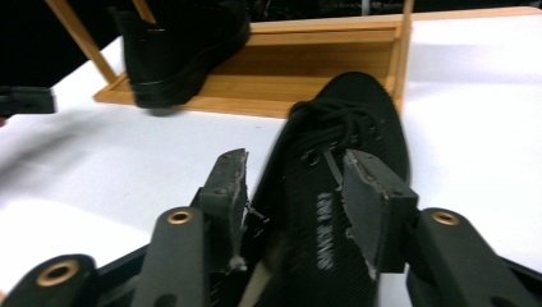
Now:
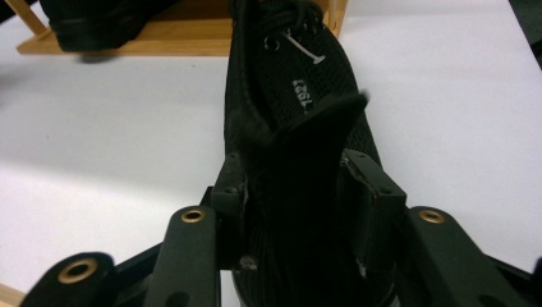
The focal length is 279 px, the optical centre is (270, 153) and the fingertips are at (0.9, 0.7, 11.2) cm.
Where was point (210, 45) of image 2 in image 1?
[273, 107]
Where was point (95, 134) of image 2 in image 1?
[171, 196]
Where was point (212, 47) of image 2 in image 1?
[276, 110]
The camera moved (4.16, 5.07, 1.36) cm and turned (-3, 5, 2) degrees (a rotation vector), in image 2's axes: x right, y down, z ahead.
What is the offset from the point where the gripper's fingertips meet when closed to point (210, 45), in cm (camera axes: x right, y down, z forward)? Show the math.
Match in image 1: (273, 107)
Lens distortion: small
Without the rotation = (273, 107) rotated by (3, -5, -2) degrees = (247, 92)
Shift in y = 92 - 45 = 47 px
Pixels from centre = 92 - 153 = -61 px
Depth = (focal length * move down - pixels from centre * move ahead) / shift = (279 * 5.07 - (-61) * 1.36) / 47 = (1414.53 - (-82.96)) / 47 = 1497.49 / 47 = 31.9 cm
Right of the camera = (x - centre x) * depth / focal length = (210 - 270) * 31.9 / 279 = -6.9 cm
Down from the camera = (y - centre y) * depth / focal length = (45 - 153) * 31.9 / 279 = -12.3 cm
From the fingertips = (right, down, depth) - fingertips = (-6.9, -12.3, 31.9) - (0.9, 0.7, 11.2) = (-7.8, -13.0, 20.7) cm
Between the fingers? no
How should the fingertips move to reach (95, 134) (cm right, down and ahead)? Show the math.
Match in image 1: (171, 196)
Lens distortion: small
Without the rotation = (171, 196) rotated by (3, -5, -2) degrees = (145, 186)
Shift in y = 186 - 134 = 52 px
Pixels from centre = 186 - 153 = 33 px
Depth = (focal length * move down - pixels from centre * move ahead) / shift = (279 * 5.07 - 33 * 1.36) / 52 = (1414.53 - 44.88) / 52 = 1369.65 / 52 = 26.3 cm
Right of the camera ≈ -16.7 cm
Down from the camera ≈ -1.7 cm
From the fingertips = (right, down, depth) - fingertips = (-16.7, -1.7, 26.3) - (0.9, 0.7, 11.2) = (-17.6, -2.4, 15.1) cm
Between the fingers? no
